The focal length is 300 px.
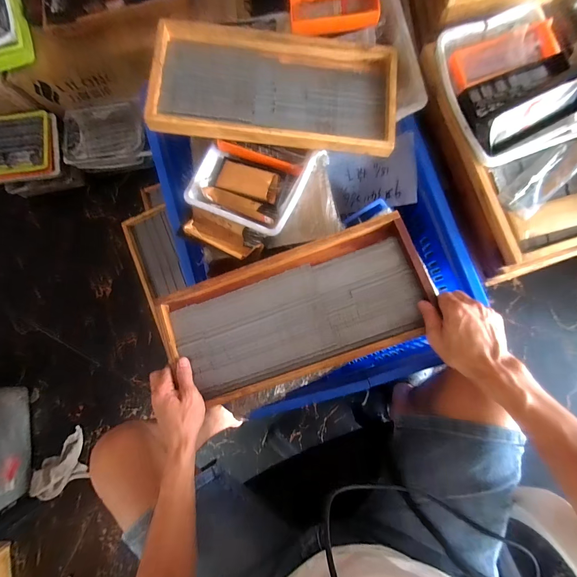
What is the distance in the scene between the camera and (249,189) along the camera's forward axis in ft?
1.845

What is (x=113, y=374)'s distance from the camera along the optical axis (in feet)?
3.494

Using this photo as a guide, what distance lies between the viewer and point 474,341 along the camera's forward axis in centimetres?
37.8

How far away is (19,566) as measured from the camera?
3.304ft

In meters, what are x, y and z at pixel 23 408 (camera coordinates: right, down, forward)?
(-0.926, 0.421, 1.050)

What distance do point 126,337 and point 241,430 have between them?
52.0 centimetres

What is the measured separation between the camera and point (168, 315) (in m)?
0.516

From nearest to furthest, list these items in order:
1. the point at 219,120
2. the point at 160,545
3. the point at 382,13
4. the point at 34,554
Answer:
the point at 160,545 < the point at 219,120 < the point at 382,13 < the point at 34,554

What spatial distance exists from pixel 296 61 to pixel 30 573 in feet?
5.586

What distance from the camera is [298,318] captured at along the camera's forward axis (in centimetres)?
48.0

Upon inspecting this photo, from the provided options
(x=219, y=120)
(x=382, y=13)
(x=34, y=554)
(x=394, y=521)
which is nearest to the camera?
(x=394, y=521)

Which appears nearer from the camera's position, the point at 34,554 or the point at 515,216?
the point at 515,216

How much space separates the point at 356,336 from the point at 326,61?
20.24 inches

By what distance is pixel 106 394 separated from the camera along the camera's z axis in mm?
1053

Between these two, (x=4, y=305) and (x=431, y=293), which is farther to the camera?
(x=4, y=305)

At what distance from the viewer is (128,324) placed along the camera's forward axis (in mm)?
1078

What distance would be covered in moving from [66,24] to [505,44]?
44.68 inches

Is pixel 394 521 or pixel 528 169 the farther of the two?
pixel 528 169

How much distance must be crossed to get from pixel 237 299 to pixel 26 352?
1.060 metres

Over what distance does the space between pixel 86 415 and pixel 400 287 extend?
113.8 cm

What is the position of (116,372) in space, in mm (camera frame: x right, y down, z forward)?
(-609, 297, 1062)

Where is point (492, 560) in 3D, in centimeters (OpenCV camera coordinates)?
(26.9, 35.8, 39.5)

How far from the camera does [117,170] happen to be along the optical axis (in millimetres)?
1084
